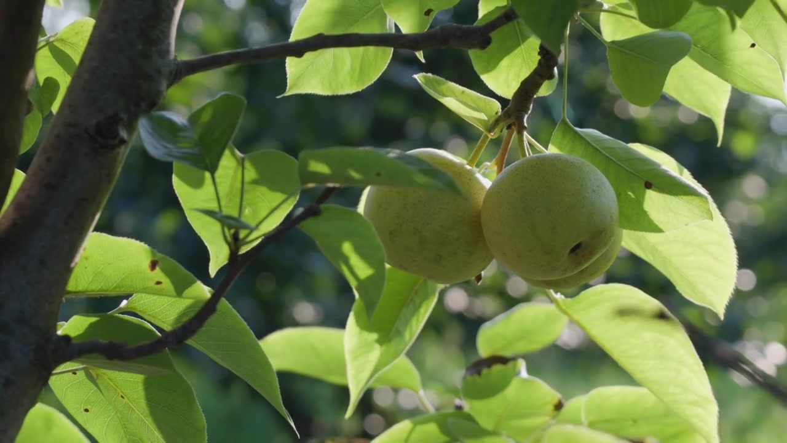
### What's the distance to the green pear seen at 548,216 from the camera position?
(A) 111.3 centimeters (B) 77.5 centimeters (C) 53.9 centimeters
(C)

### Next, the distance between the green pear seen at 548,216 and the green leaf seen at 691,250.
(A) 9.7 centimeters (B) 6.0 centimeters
(A)

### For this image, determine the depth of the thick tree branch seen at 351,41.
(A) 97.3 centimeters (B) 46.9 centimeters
(B)

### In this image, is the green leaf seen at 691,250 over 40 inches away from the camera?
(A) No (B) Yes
(A)

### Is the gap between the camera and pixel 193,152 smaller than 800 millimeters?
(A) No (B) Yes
(B)

